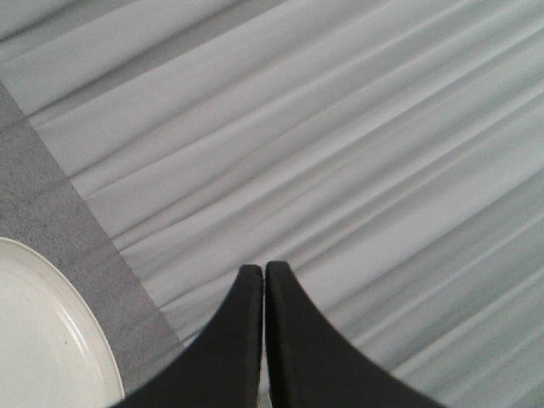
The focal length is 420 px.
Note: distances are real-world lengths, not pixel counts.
[INFO] distance the spot at pixel (244, 311) to the spot at pixel (376, 174): 0.796 m
[INFO] the spot at pixel (215, 104) z-depth: 0.784 m
[INFO] the spot at pixel (393, 386) z-depth: 0.063 m
[INFO] the spot at pixel (68, 18) range from camera: 0.713 m
[INFO] depth at the spot at pixel (376, 174): 0.848 m
